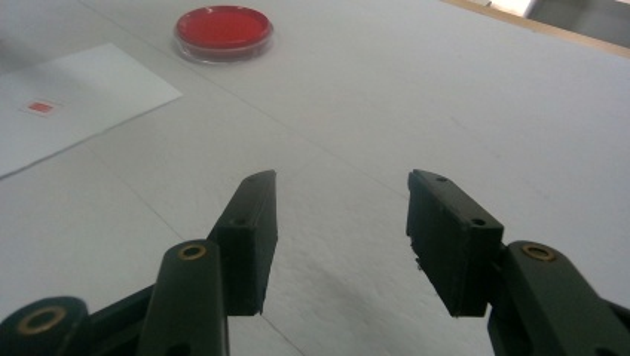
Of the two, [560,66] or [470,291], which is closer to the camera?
[470,291]

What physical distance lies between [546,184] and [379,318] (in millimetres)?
133

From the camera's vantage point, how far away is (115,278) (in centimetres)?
13.1

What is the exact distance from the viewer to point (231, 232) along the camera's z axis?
0.070 metres

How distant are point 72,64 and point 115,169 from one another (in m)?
0.126

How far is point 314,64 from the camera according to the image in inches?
10.14

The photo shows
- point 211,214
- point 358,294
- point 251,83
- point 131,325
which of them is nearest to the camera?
point 131,325

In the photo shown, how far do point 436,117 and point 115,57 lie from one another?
24.3cm

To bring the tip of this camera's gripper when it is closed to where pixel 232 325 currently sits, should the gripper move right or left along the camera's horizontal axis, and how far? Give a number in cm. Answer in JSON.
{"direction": "left", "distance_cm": 4.0}

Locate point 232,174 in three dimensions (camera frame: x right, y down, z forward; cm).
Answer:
(-4.4, -0.2, 17.4)

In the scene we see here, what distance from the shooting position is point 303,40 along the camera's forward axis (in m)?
0.284

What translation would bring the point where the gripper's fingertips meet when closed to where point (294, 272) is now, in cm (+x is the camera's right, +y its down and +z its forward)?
(-1.7, 3.4, 2.7)

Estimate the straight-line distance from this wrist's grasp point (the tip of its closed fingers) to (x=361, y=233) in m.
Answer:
0.049

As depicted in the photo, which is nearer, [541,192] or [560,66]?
[541,192]

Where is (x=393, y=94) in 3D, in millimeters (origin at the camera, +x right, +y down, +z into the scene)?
(58, -61, 236)

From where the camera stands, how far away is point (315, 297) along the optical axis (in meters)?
0.132

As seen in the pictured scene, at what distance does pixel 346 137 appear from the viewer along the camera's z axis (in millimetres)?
201

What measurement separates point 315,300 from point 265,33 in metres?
0.211

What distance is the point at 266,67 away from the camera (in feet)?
0.818

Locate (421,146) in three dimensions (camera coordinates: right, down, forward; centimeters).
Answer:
(6.6, -2.0, 20.0)

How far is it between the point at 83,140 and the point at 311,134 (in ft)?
0.430

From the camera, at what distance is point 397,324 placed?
12.7 centimetres

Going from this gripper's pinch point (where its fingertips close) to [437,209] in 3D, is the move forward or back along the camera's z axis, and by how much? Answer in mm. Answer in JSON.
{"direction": "back", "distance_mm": 31}

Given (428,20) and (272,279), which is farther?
(428,20)

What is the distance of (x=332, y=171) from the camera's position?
181 mm

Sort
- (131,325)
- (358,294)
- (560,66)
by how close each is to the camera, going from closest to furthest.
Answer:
(131,325), (358,294), (560,66)

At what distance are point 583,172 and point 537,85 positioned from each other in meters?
0.099
